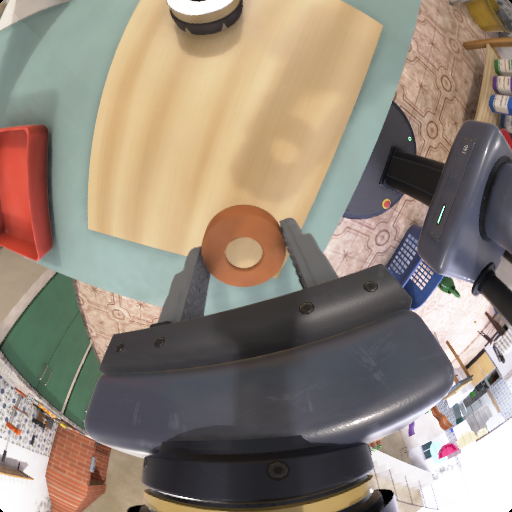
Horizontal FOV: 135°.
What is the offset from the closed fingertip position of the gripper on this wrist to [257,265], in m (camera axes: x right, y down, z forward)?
(0.010, 0.015, -0.006)

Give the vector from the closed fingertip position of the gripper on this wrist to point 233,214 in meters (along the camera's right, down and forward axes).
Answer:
(-0.005, -0.017, -0.025)

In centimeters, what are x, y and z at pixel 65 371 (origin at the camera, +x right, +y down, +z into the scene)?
(-151.1, 91.6, 107.0)

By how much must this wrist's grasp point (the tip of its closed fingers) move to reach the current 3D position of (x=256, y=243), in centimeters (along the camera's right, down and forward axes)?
(0.9, -0.4, 5.5)

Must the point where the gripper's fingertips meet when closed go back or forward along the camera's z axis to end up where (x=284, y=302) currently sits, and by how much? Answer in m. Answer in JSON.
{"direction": "back", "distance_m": 0.090}

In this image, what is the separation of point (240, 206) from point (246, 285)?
0.06m

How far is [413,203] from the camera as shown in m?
1.11

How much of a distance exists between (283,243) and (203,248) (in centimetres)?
5.3

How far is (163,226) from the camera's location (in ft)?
0.64

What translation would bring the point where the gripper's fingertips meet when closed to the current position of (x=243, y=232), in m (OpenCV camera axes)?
(0.001, -0.007, -0.021)

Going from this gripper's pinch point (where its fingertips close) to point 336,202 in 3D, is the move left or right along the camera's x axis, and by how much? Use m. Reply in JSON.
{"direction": "right", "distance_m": 0.089}

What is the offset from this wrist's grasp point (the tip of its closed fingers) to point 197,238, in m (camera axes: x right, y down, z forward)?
(-0.047, -0.009, 0.048)

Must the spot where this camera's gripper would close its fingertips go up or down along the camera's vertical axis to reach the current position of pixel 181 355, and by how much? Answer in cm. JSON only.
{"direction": "down", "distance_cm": 3.9}

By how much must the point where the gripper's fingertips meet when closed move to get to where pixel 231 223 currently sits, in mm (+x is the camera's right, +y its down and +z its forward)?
(-6, -12, -24)

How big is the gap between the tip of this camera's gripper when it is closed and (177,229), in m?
0.08

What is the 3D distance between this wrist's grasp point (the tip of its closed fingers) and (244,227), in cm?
2.4

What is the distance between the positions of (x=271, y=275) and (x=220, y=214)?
0.06 metres

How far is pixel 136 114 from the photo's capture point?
5.40 inches

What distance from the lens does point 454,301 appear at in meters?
1.73

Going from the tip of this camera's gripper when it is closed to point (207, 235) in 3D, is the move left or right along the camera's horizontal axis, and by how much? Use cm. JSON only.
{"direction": "left", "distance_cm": 2.2}
